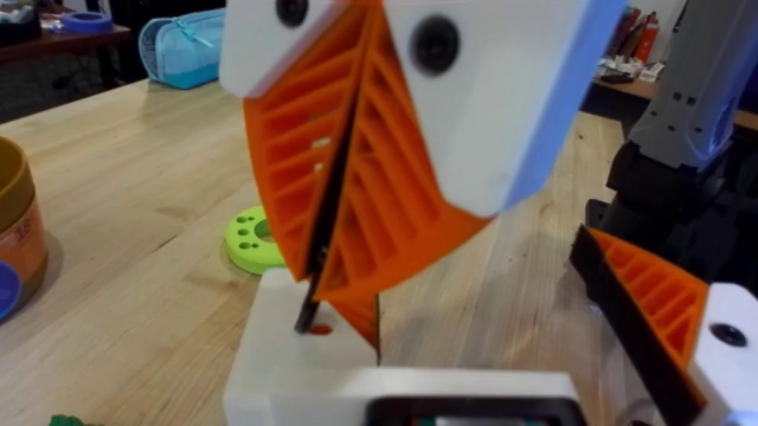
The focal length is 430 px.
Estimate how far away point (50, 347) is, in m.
0.304
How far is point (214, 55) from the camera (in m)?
0.737
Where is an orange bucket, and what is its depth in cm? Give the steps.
Pixel: (18, 225)
Edge pixels: (24, 152), (24, 303)
Span in pixels = 303 − 152 = 151 px
Real span ≈ 11.3 cm
Depth = focal length × real span ÷ span in pixels = 430 × 11.3 ÷ 151 = 32.2 cm
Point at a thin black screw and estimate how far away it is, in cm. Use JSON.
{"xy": [308, 311], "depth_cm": 15.6}
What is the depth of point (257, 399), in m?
0.134
